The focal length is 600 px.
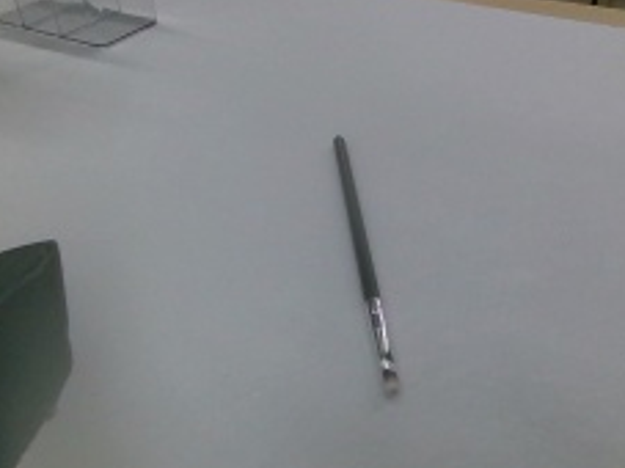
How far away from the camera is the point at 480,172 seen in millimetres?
273

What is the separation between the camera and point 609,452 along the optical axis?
0.543ft

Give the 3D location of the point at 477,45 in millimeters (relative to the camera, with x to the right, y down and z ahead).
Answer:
(107, -122, 386)

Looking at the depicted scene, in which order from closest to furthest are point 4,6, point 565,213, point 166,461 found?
point 166,461 < point 565,213 < point 4,6

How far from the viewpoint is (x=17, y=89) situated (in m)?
0.36

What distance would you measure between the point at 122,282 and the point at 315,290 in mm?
73

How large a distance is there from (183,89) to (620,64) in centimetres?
26.1

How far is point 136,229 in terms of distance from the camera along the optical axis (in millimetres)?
249

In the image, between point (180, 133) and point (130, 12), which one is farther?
point (130, 12)

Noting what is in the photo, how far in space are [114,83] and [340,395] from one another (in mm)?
262

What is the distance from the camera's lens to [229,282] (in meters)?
0.22

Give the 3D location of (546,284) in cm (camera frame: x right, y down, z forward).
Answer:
(8.4, 1.8, 21.6)

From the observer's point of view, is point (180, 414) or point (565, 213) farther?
point (565, 213)

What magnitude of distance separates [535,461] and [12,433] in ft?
0.46

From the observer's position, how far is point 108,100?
1.130 feet

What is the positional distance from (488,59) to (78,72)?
259 mm

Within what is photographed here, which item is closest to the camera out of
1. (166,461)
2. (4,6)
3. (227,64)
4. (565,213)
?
(166,461)

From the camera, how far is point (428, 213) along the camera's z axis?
252mm

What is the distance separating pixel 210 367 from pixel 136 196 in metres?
0.11

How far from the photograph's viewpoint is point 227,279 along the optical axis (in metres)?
0.22

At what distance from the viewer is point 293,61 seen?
376 millimetres

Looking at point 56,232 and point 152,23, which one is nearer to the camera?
point 56,232

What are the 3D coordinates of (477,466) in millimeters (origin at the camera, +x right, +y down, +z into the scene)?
(45, 63, 164)
